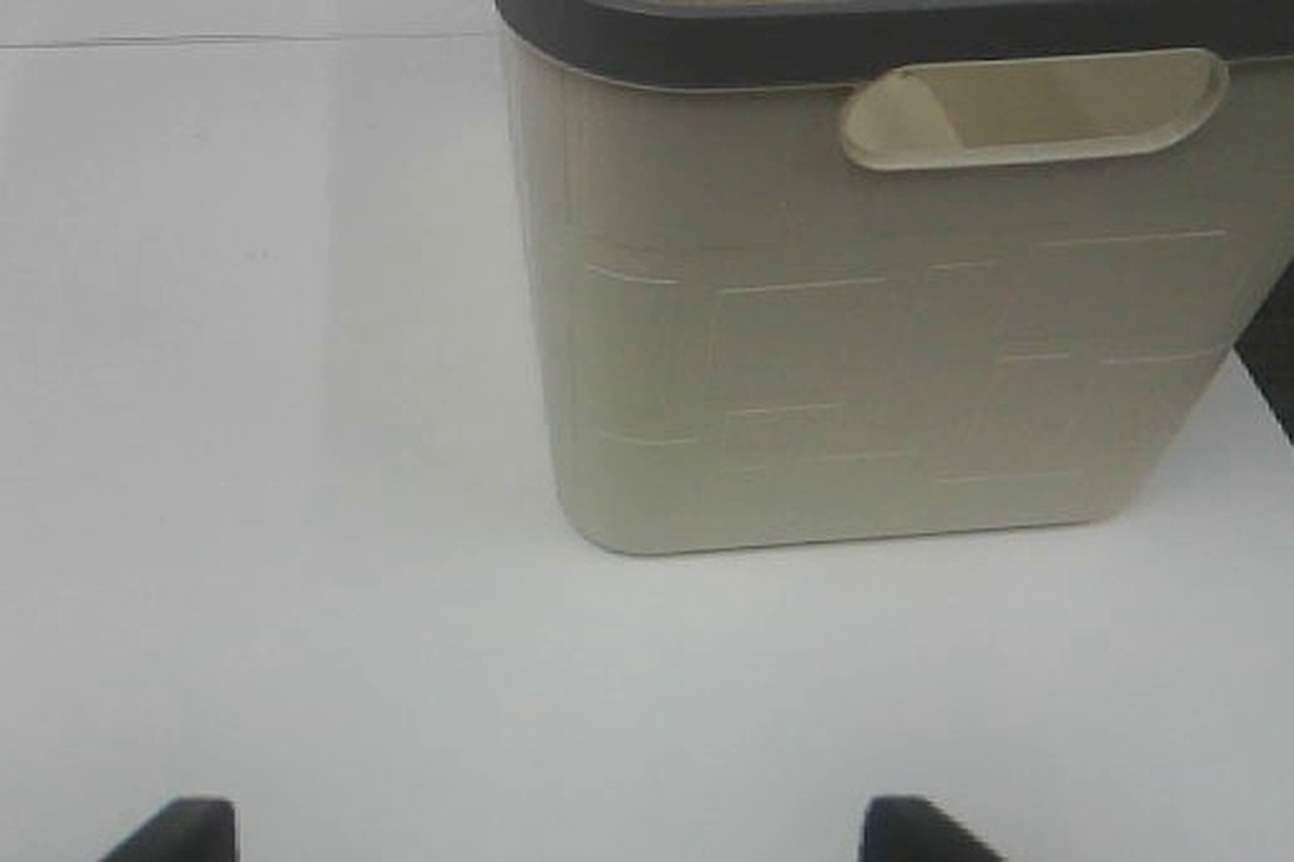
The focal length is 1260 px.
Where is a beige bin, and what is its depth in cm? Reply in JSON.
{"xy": [885, 304], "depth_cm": 35.3}
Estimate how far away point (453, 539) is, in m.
0.47
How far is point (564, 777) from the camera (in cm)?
40.7
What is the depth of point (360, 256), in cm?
58.5
